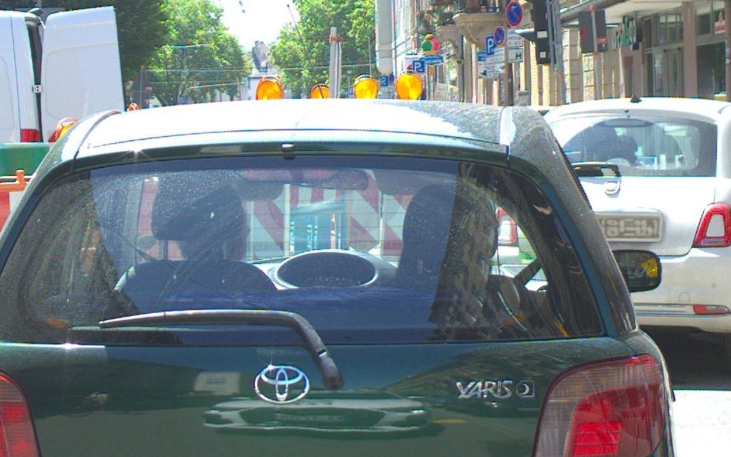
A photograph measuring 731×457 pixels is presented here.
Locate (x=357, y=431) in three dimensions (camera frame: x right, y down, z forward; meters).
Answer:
(-0.01, 0.38, 4.59)

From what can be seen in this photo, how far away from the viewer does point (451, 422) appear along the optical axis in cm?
456

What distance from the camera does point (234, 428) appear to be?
462cm

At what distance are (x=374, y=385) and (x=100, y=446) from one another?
53 centimetres

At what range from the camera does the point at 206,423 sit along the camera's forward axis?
456 centimetres

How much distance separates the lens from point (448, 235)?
18.8ft

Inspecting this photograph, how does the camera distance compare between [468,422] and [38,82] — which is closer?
[468,422]

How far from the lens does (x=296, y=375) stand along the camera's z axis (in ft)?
15.4

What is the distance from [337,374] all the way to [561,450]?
449 mm

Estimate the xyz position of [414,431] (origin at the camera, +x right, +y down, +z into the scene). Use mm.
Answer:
(91, 376, 4578)

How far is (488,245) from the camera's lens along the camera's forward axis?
4.78 metres

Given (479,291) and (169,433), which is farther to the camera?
(479,291)

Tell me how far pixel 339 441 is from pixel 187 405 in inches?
11.5

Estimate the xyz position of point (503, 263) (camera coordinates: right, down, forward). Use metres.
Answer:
(0.33, 0.08, 5.78)

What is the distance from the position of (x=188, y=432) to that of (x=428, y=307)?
1270mm

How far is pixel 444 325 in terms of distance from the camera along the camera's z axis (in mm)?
5701

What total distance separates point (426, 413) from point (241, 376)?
14.0 inches

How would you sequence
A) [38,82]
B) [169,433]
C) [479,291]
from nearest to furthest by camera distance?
[169,433] → [479,291] → [38,82]

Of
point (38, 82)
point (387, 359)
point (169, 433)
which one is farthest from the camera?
point (38, 82)

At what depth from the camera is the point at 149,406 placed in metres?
4.57

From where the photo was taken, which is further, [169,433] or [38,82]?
[38,82]

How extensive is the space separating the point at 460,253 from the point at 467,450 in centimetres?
112

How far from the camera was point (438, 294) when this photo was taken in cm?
507
